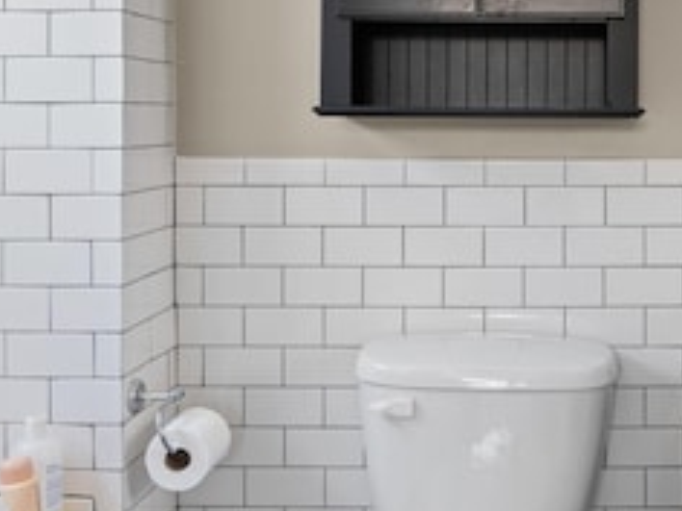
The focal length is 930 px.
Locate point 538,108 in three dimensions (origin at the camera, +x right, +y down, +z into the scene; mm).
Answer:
(390, -291, 1791)

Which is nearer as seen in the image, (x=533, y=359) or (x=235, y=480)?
(x=533, y=359)

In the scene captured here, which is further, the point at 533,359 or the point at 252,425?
the point at 252,425

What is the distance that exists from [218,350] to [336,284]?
11.2 inches

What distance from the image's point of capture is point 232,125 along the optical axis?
2023 millimetres

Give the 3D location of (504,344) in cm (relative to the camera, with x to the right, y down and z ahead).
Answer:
(32, 17, 181)

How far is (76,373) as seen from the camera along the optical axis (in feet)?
6.24

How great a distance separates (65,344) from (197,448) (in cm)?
31

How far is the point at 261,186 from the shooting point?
2018 millimetres

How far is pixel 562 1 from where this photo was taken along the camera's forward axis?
1.71 m

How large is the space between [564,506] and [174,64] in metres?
1.19

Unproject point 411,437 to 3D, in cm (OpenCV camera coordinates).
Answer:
(14, 33, 177)

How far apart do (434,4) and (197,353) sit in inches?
34.8

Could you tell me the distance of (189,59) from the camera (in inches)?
79.8

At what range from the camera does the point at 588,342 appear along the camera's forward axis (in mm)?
1840

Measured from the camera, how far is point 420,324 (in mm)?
1966

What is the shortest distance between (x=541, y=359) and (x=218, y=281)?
28.2 inches

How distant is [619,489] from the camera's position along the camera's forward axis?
1915mm

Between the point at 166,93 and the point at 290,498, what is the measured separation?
878 mm

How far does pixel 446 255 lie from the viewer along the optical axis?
1.94 m
